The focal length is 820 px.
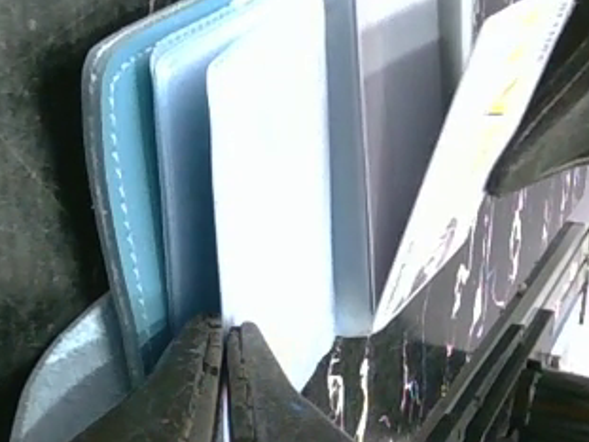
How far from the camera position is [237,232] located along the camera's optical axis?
0.146 metres

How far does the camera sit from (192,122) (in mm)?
130

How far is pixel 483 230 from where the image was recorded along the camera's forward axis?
1.260 ft

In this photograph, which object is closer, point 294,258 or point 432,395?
point 294,258

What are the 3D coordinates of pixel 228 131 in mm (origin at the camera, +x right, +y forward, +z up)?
(-11, 137, 15)

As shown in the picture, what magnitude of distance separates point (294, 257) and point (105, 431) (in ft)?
0.279

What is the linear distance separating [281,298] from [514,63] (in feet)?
0.269

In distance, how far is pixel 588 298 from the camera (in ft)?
2.504

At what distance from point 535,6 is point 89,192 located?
0.377ft

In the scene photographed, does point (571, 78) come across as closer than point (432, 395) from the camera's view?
Yes

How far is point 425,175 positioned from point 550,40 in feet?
0.164

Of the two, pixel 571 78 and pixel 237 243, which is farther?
pixel 571 78

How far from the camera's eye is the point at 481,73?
18.6cm

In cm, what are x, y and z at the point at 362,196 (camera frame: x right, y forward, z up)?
(1.5, 18.8, 0.6)

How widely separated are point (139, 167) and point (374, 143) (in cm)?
7.6

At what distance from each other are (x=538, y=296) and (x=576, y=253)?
0.116 metres

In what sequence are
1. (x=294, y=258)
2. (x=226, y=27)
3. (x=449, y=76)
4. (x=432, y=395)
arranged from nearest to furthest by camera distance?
(x=226, y=27) < (x=294, y=258) < (x=449, y=76) < (x=432, y=395)

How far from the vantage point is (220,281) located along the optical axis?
0.468ft

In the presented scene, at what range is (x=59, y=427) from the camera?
123mm

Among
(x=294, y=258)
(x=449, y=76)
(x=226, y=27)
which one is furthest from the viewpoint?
(x=449, y=76)

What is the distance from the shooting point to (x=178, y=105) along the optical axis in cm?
12.6

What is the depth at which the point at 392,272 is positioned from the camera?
206 millimetres

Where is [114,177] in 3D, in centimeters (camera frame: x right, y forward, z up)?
(-2.7, 11.9, 0.6)
